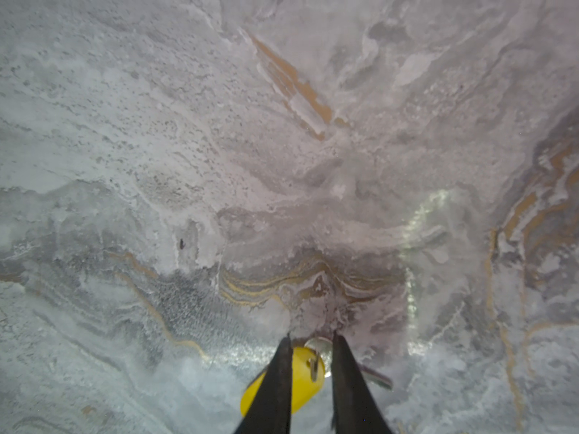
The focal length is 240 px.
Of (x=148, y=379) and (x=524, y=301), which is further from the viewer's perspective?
(x=148, y=379)

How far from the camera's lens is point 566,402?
0.09 m

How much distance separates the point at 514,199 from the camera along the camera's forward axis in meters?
0.09

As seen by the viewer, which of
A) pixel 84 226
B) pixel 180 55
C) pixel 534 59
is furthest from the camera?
pixel 84 226

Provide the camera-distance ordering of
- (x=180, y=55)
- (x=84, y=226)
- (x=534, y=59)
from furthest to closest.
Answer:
(x=84, y=226), (x=180, y=55), (x=534, y=59)

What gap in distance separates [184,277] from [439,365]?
0.12m

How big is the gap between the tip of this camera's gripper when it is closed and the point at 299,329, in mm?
19

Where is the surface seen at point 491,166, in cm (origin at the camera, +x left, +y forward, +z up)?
(-8.0, 8.9, 1.9)

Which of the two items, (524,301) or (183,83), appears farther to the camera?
(183,83)

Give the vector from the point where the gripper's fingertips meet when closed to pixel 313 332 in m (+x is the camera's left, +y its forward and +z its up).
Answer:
(-0.004, 0.017, -0.001)

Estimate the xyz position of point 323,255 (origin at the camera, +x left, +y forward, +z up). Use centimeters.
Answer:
(-1.6, 10.8, -1.6)

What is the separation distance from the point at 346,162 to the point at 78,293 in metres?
0.15

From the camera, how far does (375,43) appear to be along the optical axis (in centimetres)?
9.5

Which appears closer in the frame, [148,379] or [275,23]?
[275,23]

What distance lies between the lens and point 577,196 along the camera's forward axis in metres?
0.08

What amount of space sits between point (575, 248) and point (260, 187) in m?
0.13

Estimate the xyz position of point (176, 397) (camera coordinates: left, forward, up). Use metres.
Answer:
(0.057, 0.133, -0.086)

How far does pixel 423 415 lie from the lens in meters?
0.10

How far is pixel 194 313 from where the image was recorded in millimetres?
126

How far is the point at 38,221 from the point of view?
143 mm

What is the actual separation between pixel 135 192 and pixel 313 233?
90mm

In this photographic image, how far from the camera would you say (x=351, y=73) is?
0.324 ft

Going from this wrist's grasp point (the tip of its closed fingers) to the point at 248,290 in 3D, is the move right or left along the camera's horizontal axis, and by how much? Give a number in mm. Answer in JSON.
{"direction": "left", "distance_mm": 27}

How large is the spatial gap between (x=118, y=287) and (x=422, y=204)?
0.500 ft

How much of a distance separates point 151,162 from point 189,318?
7.4 centimetres

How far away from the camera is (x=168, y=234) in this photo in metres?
0.12

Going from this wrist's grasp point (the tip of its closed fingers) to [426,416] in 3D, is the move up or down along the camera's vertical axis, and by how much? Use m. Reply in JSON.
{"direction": "down", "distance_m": 0.034}
